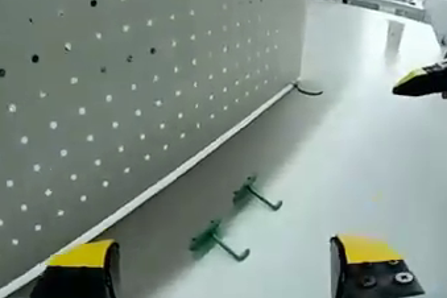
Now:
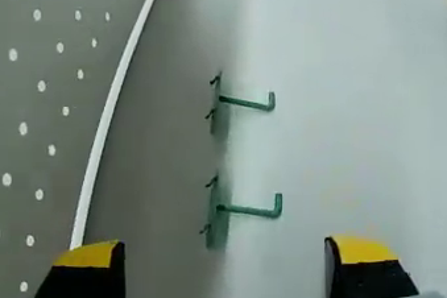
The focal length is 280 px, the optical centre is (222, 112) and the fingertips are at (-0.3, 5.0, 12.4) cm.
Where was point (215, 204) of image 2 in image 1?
[210, 232]
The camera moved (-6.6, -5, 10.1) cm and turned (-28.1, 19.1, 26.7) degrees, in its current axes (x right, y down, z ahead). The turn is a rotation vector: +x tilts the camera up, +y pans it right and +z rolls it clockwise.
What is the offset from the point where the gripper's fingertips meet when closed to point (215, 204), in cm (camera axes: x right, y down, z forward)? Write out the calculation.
Same point in image 1: (210, 232)
Lens distortion: too large to triangulate
Depth by eye ~ 16.1 cm
Right of the camera ~ -0.4 cm
Down from the camera ~ 5.5 cm
Offset = (right, down, depth) - fingertips = (-0.4, 5.5, 16.1) - (-0.3, 5.0, 12.4) = (-0.1, 0.5, 3.7) cm
Is that point where the fingertips would close? no
